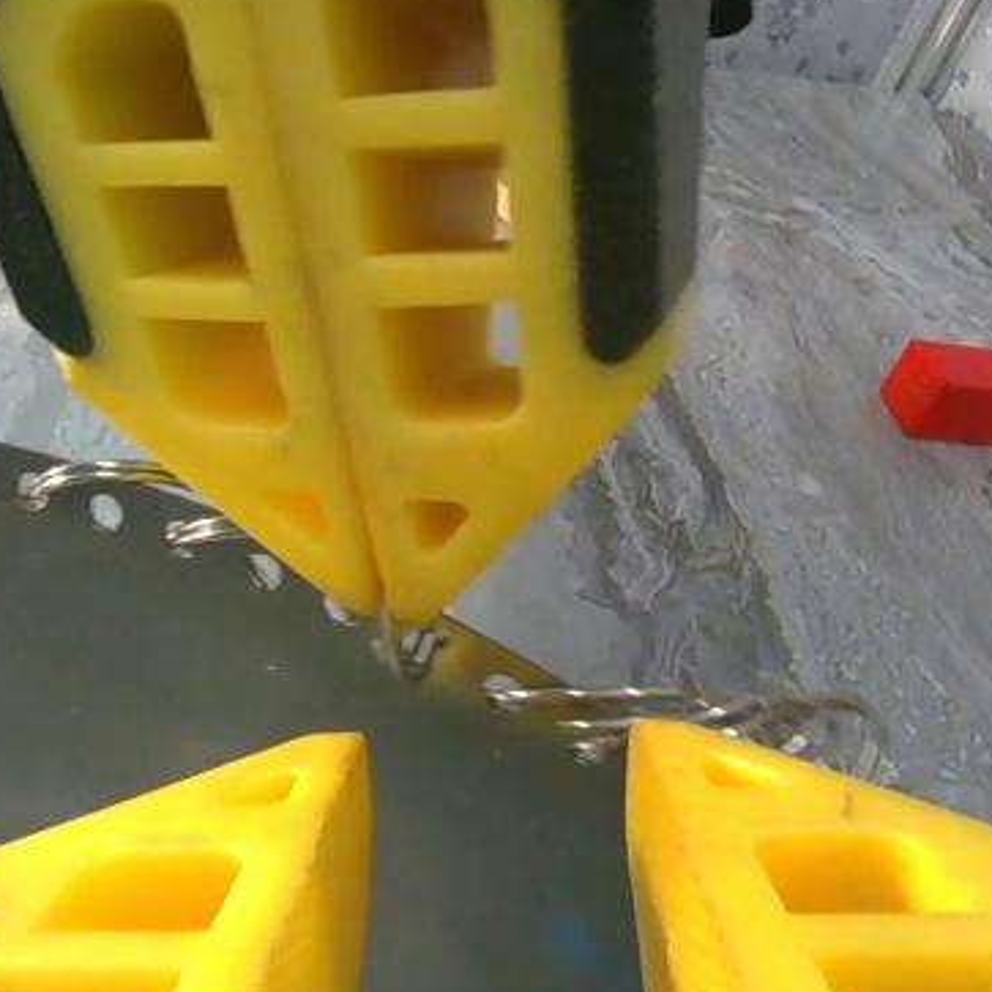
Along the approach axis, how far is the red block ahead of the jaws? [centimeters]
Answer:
~30.7 centimetres
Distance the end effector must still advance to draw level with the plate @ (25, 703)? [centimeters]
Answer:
~3.8 centimetres
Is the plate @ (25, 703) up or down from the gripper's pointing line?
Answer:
down
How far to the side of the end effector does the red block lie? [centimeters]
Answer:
right: 19.1 centimetres
